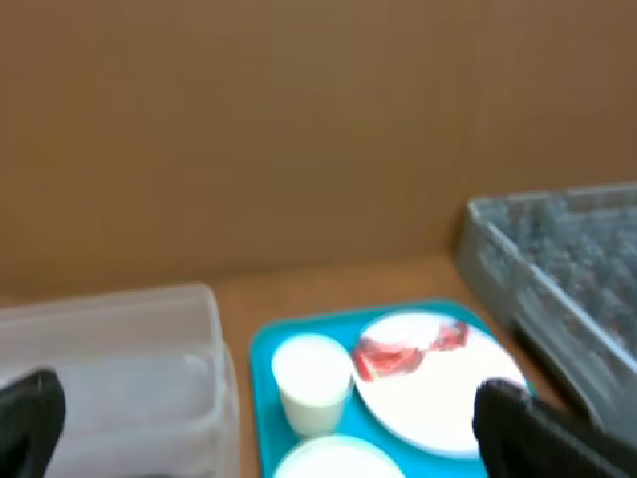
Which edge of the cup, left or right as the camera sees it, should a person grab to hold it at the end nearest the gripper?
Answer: Left
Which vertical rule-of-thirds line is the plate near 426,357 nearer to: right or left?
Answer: Right
